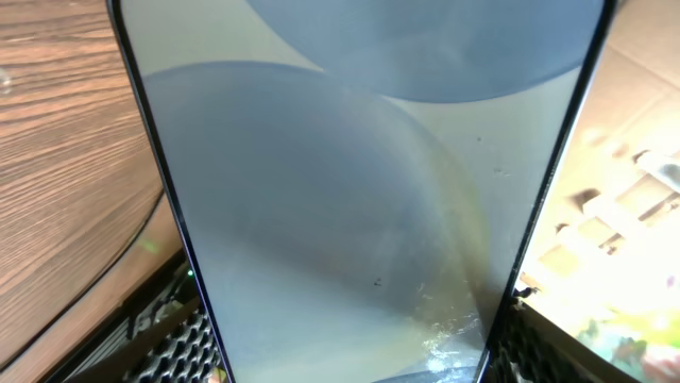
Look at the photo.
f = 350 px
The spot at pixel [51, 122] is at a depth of 20 centimeters.
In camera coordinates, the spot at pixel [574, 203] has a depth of 86 centimeters.
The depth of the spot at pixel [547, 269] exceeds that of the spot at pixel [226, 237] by 91 centimeters.
